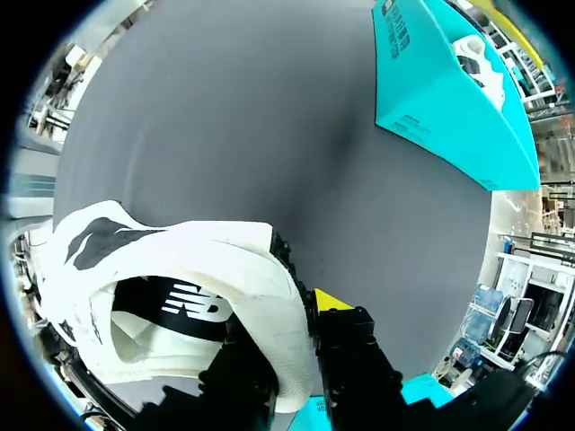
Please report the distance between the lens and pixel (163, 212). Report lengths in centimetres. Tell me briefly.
Roughly 17.5 cm from the viewpoint.
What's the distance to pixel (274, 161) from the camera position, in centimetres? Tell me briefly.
Depth: 18.8 cm.
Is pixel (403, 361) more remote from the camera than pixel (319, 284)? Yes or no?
Yes.
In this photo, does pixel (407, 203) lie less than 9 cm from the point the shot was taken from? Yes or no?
No.
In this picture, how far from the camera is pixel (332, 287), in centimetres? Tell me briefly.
It's roughly 20.6 cm from the lens.
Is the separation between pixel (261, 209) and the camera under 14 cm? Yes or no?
No.
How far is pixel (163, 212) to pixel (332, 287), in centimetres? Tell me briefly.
The distance is about 21.5 cm.
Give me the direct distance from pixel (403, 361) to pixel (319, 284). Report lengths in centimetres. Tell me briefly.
It comes to 25.3 cm.
